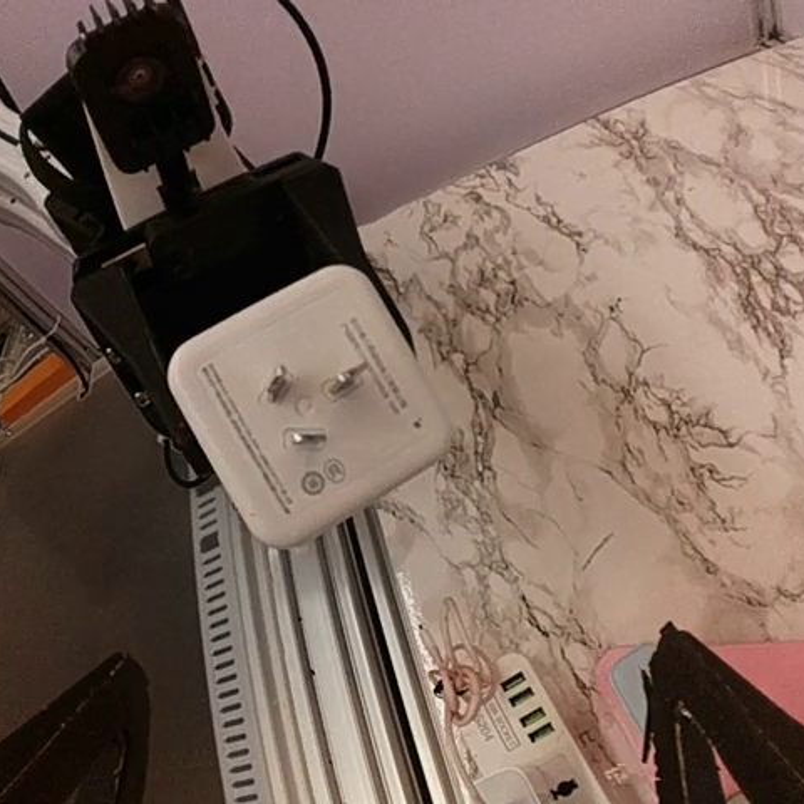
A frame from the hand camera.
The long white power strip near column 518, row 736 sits 20.3 cm from the gripper's fingertips.
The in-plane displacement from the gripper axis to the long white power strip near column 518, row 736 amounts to 6.6 cm to the right and 17.1 cm down.
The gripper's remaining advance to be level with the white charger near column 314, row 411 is 5.9 cm.
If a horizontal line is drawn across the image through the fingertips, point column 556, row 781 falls below it.
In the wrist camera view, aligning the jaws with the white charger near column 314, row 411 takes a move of 1.7 cm to the left and 2.5 cm up.
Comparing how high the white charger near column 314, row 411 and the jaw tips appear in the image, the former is higher.
